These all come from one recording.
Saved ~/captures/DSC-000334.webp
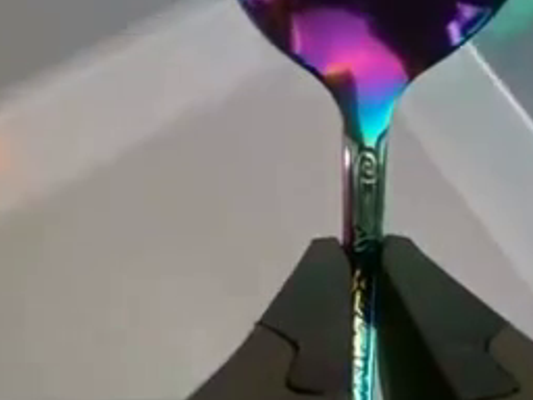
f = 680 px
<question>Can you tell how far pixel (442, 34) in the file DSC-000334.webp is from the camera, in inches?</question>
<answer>3.6</answer>
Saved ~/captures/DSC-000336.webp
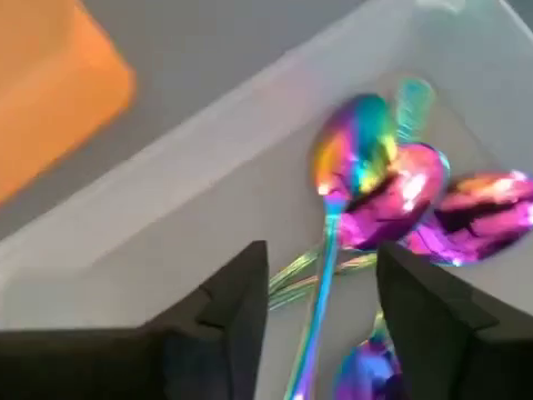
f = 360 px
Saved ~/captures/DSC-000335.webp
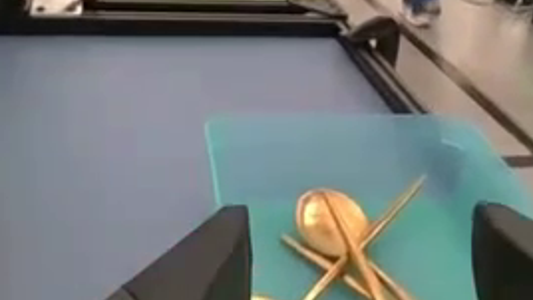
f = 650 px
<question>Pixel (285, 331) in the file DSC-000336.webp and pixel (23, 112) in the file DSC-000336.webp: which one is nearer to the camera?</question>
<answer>pixel (23, 112) in the file DSC-000336.webp</answer>
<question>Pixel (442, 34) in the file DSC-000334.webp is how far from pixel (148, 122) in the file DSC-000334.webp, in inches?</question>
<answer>8.4</answer>
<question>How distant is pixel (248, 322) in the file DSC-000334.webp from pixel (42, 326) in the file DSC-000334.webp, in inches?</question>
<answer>3.1</answer>
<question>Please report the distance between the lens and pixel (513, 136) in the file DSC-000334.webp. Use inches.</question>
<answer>11.7</answer>
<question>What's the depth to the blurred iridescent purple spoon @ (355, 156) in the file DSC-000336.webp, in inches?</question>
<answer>7.1</answer>
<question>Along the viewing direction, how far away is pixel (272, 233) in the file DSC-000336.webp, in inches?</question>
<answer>8.0</answer>
